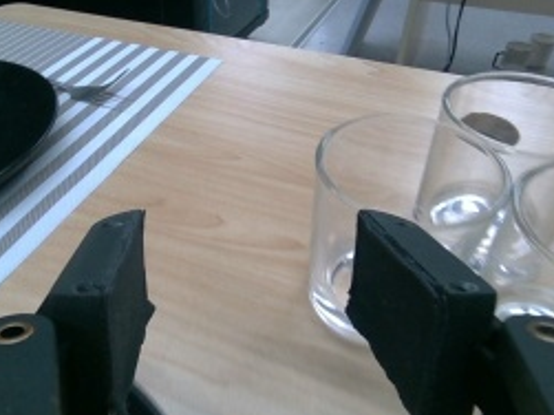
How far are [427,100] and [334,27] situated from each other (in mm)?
1900

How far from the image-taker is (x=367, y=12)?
1.637 meters

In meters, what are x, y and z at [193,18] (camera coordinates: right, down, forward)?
(-0.262, -0.583, 1.471)

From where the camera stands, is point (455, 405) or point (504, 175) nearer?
point (455, 405)

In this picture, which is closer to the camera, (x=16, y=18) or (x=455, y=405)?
(x=455, y=405)

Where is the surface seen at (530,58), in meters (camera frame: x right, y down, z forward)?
(0.909, -0.540, 1.890)

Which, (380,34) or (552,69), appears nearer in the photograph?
(552,69)

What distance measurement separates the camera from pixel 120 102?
0.388 m

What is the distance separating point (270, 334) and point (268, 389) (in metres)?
0.029

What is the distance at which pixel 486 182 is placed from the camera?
0.683 ft

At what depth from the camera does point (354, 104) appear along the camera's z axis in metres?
0.397

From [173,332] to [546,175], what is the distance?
173 mm

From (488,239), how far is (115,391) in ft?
0.509

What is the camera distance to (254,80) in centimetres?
42.4

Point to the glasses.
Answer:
(451, 186)

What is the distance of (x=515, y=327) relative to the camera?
0.237 ft

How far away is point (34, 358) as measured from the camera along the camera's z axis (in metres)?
0.057

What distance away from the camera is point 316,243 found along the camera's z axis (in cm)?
21.3
